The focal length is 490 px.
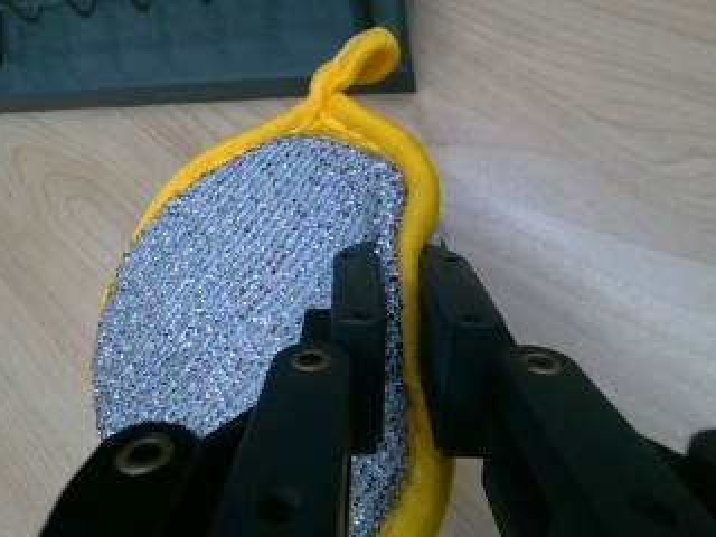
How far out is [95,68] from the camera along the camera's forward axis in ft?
0.743

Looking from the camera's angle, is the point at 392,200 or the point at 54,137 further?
the point at 54,137

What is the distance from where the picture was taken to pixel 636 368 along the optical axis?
0.152 meters

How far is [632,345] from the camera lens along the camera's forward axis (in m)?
0.155

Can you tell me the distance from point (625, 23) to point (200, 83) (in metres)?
0.177

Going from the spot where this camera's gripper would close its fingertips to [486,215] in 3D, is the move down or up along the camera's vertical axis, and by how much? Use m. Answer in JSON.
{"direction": "up", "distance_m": 0.026}

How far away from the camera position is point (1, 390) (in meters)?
0.200

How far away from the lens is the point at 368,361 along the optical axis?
0.077m

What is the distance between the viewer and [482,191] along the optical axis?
0.182 m

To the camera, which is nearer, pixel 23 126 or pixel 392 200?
pixel 392 200

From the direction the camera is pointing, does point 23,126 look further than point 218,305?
Yes

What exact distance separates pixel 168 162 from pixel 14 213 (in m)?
0.083

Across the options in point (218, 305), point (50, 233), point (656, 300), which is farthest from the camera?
point (50, 233)

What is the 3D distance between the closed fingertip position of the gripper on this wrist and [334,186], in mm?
29

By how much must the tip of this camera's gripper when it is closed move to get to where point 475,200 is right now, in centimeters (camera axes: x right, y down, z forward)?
(3.5, -3.2, 6.8)

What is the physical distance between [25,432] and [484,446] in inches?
7.59

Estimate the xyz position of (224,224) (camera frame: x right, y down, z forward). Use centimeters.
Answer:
(-3.2, -1.1, 11.8)

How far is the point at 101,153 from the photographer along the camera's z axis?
0.752 ft

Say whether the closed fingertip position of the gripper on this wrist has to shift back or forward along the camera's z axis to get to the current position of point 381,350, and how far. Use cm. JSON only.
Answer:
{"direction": "back", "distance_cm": 3.6}

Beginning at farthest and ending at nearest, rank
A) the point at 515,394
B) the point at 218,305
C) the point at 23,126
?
the point at 23,126, the point at 218,305, the point at 515,394

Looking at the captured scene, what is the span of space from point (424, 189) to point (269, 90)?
0.124 meters

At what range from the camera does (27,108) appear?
0.810 ft

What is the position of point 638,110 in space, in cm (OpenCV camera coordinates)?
(10.4, -5.8, 17.9)

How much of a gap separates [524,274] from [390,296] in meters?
0.087

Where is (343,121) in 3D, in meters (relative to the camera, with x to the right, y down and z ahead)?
(-0.004, -0.040, 0.133)

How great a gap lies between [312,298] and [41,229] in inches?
7.22

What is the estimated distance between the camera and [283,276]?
0.107 metres
